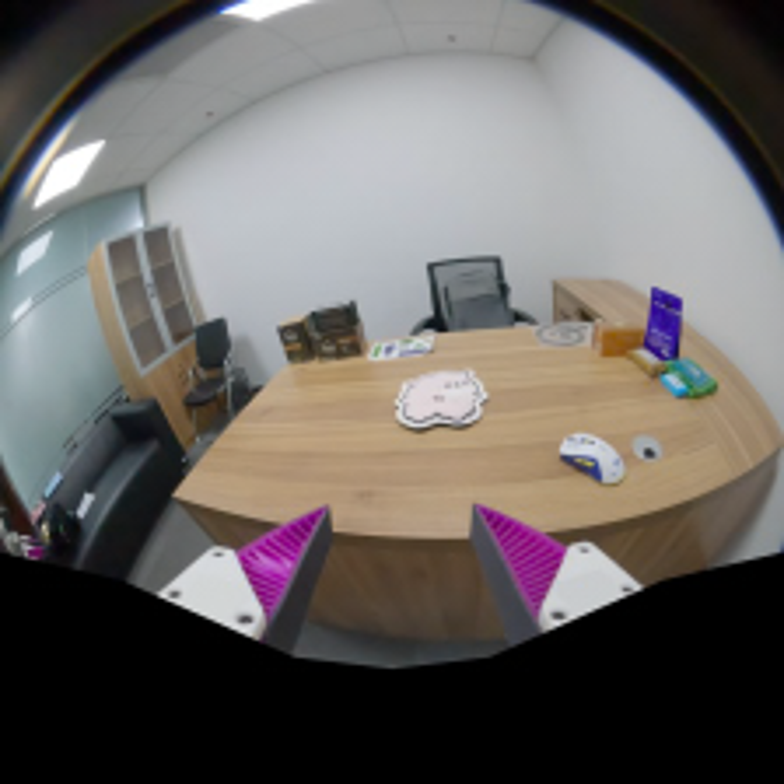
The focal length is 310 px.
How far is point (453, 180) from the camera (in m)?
1.525
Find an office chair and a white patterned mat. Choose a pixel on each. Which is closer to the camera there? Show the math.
Office chair: pixel (470, 295), depth ~ 145.6 cm
White patterned mat: pixel (446, 400), depth ~ 63.3 cm
Comparison: 63.3 < 145.6
Closer: white patterned mat
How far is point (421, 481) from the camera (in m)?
0.464
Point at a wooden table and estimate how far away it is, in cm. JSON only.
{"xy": [351, 463], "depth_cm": 53.4}
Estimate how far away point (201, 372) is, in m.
2.259
